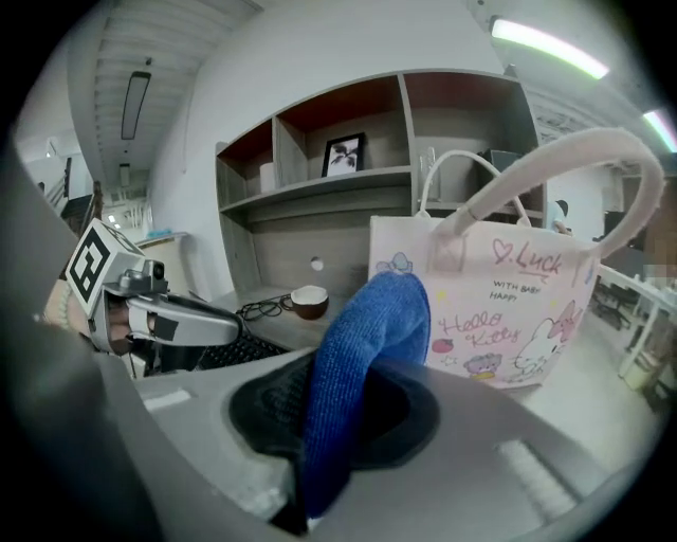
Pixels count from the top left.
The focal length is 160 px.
estimated depth of the spot at (x=307, y=217):
50.2 cm
the spot at (x=314, y=205) or the spot at (x=404, y=208) in front:
the spot at (x=404, y=208)
the spot at (x=281, y=282) depth from viewpoint:
64.4 cm
the spot at (x=330, y=222) camera depth:
47.6 cm
the spot at (x=259, y=322) distance to camera:
40.9 cm
true distance the spot at (x=307, y=217) to the spot at (x=330, y=222):
8.7 cm
